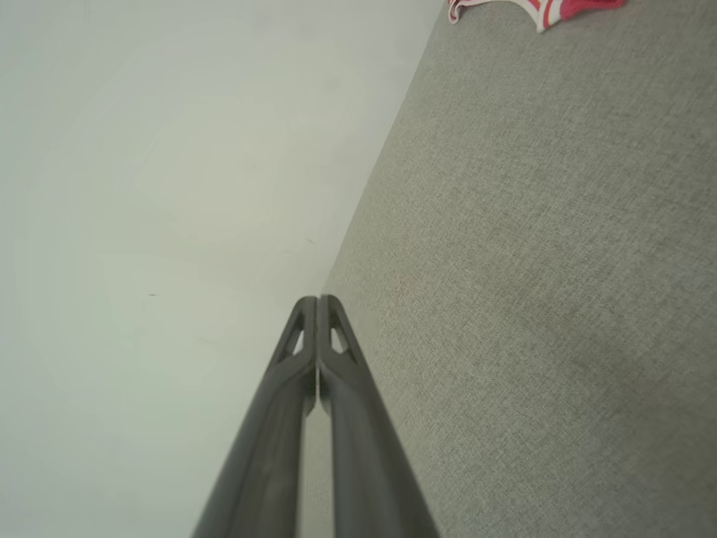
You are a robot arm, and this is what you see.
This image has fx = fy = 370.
How far away does the point at (x=474, y=397) sit from the point where this was shot (meters)? Reply in plain English.
In camera coordinates, the point at (x=474, y=397) has a depth of 0.199 m.
I need the actual distance from the point at (x=544, y=179) to the point at (x=641, y=114), not the on-screen one. Use meters. Reply in plain English.
The point at (x=641, y=114) lies at a distance from the point at (x=544, y=179) of about 0.048 m.
Range to the point at (x=641, y=114) (meters)? Reply in plain English.
The point at (x=641, y=114) appears at a camera distance of 0.166 m.
What's the straight distance from the point at (x=476, y=452) over to the point at (x=177, y=19) (meters)? Reply in plain English.
The distance of the point at (x=476, y=452) from the point at (x=177, y=19) is about 0.519 m.
